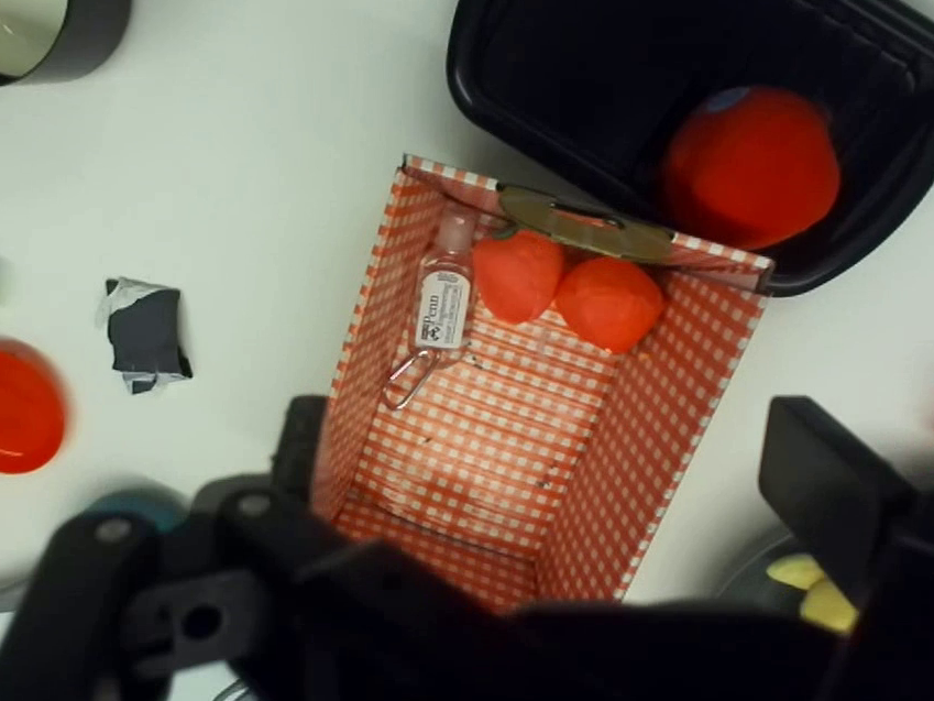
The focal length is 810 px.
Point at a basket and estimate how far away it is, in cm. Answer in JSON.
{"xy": [513, 478], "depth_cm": 51.5}
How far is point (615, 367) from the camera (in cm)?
48.6
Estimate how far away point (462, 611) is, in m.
0.087
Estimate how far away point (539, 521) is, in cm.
52.2
